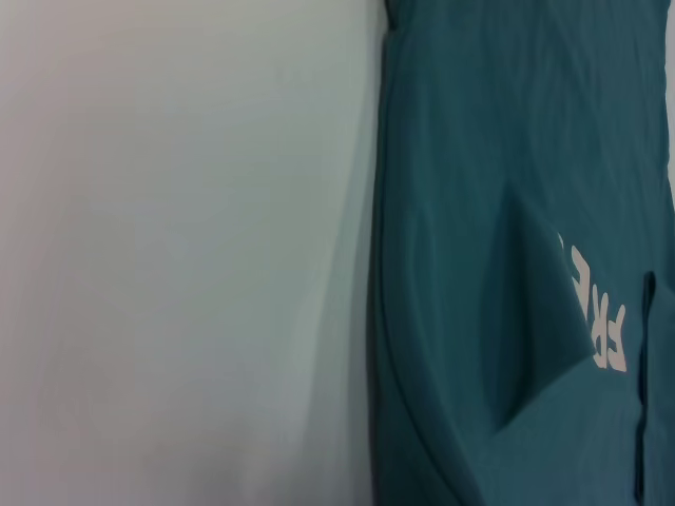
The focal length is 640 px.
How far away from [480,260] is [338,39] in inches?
4.58

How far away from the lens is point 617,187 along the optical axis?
0.484 metres

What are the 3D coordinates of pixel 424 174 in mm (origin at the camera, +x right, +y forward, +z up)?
(35, 242, 31)

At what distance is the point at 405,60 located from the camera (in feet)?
0.784

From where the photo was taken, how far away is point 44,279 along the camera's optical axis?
0.124 m

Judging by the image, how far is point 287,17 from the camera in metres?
0.193

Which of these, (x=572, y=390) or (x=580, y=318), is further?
(x=572, y=390)

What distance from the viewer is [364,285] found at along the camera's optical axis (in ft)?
0.686

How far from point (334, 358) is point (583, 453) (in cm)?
23.0

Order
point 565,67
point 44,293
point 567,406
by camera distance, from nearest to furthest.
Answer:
point 44,293 < point 567,406 < point 565,67

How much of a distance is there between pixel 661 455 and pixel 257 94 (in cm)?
45.8

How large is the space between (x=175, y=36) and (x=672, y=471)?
0.517m

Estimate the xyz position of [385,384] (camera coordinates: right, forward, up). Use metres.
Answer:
(0.017, 0.206, -0.041)

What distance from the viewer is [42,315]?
4.83 inches

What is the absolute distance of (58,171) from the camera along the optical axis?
5.05 inches

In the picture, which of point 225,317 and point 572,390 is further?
point 572,390

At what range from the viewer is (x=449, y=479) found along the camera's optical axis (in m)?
0.217
